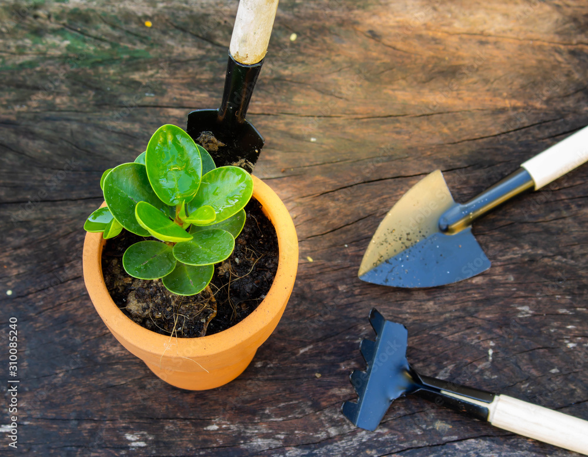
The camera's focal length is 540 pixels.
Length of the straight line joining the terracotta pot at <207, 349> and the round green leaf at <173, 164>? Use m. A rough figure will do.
0.07
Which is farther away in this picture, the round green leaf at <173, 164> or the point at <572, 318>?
point at <572, 318>
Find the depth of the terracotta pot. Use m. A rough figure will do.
0.21
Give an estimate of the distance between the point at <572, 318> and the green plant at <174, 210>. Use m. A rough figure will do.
0.22
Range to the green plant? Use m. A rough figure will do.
0.20
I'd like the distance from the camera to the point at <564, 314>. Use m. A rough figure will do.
0.29
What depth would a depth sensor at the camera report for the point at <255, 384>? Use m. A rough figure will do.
0.28
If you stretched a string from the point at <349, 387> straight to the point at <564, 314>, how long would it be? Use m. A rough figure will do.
0.12
